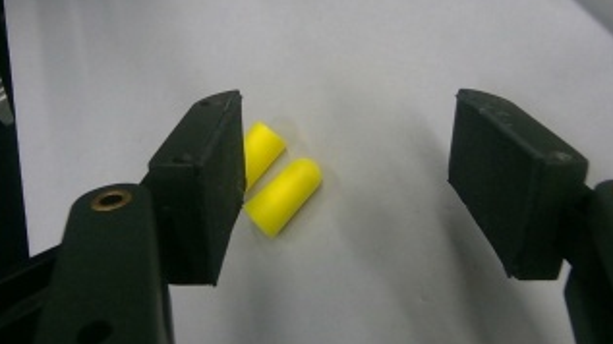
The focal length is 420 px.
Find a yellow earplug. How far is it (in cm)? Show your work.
Pixel: (275, 203)
Edge pixels: (257, 223), (316, 165)
Apparent size = sqrt((316 - 257)^2 + (223 - 165)^2) = 83 px
Real size: about 2.4 cm
Distance = focal length * real size / apparent size = 420 * 2.4 / 83 = 12.1 cm
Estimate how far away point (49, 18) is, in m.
0.198
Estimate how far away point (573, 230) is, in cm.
6.9
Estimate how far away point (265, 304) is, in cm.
11.9
